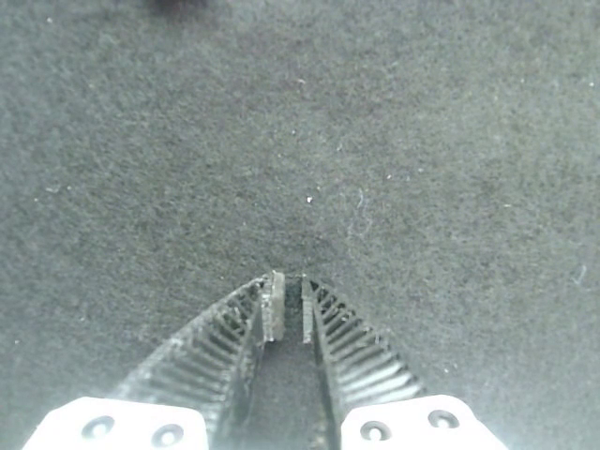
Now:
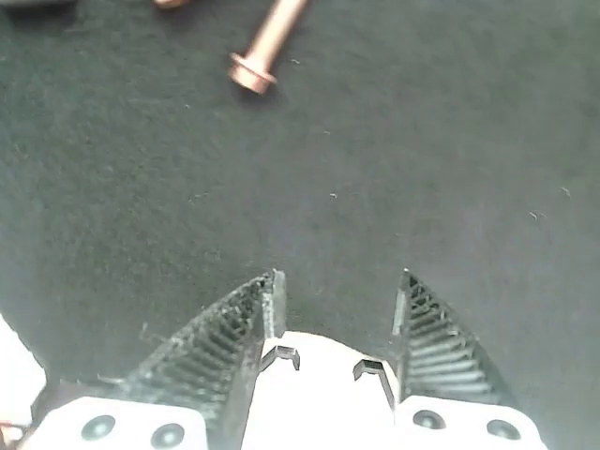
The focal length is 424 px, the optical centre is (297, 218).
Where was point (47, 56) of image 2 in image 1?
out of view
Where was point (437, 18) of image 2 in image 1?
out of view
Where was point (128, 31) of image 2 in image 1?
out of view
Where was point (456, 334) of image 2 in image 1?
on the gripper
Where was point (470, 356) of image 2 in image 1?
on the gripper
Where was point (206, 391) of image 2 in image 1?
moved
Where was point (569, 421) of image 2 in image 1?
out of view
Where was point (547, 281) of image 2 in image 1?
out of view
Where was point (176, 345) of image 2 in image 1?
on the gripper
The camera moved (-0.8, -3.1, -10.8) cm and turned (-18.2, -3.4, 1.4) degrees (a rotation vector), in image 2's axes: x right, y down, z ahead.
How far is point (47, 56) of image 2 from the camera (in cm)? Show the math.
In image 1: out of view, so can't triangulate
Depth ≈ 20.9 cm
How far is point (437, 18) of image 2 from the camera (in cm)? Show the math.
In image 1: out of view, so can't triangulate
Depth ≈ 19.4 cm
